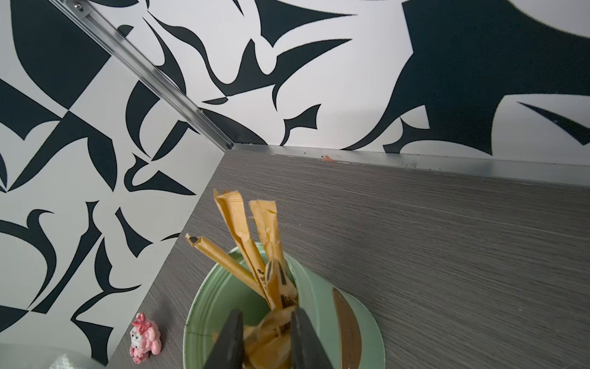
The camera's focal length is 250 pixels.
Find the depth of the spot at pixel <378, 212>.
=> 13.1 inches, roughly.
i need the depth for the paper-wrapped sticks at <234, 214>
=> Approximately 5.8 inches.
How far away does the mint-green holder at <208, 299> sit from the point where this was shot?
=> It's 8.3 inches away.
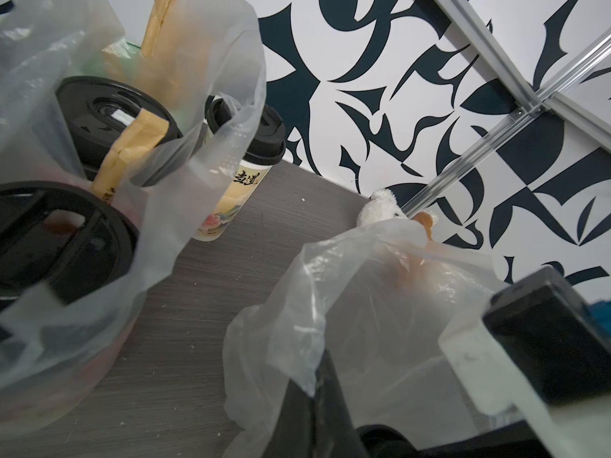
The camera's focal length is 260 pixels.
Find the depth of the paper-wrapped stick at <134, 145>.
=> 5.6 inches, roughly.
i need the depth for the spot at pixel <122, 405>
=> Approximately 9.3 inches.
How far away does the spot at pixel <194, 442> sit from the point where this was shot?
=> It's 9.9 inches away.
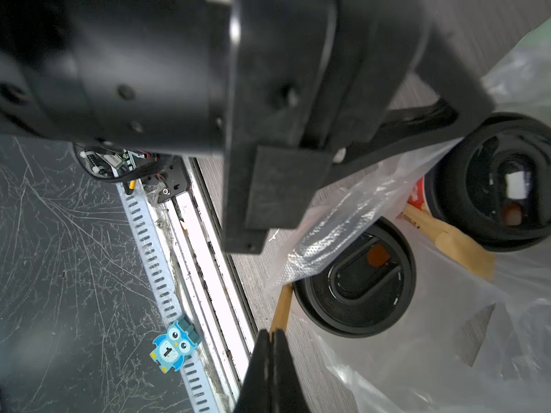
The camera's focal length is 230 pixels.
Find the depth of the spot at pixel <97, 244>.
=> 14.7 inches, roughly.
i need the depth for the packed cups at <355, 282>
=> Approximately 6.2 inches.
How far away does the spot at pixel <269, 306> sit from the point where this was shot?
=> It's 13.5 inches away.
